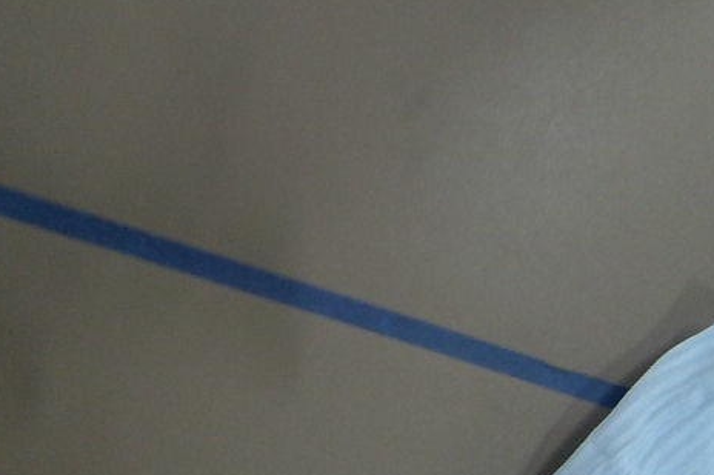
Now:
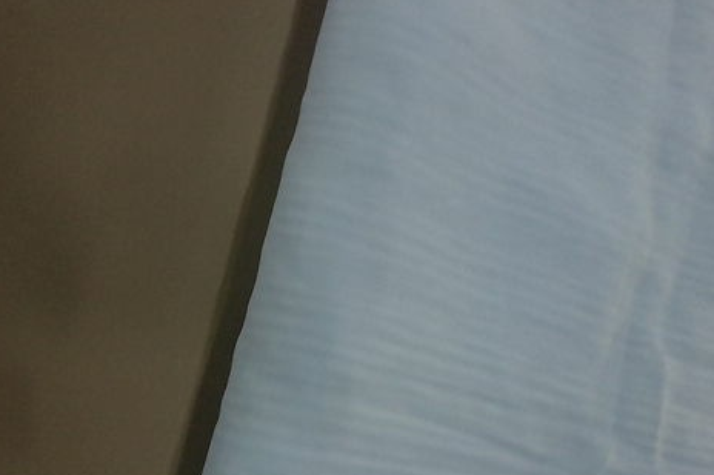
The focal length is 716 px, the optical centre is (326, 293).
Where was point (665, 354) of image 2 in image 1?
out of view
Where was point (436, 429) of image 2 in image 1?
out of view
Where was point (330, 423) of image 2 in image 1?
out of view
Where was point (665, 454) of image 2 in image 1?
out of view
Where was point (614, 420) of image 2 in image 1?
out of view
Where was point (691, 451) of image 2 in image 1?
out of view
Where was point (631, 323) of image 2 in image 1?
out of view
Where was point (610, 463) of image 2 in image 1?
out of view
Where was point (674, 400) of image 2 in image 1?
out of view
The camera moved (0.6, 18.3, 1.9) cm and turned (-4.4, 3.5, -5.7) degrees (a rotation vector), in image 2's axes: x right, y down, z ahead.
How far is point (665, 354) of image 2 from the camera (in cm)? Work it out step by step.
Match in image 1: out of view, so can't triangulate
Depth by eye ≈ 28.0 cm
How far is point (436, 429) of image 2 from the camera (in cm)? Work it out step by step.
Match in image 1: out of view, so can't triangulate
Depth by eye ≈ 24.9 cm
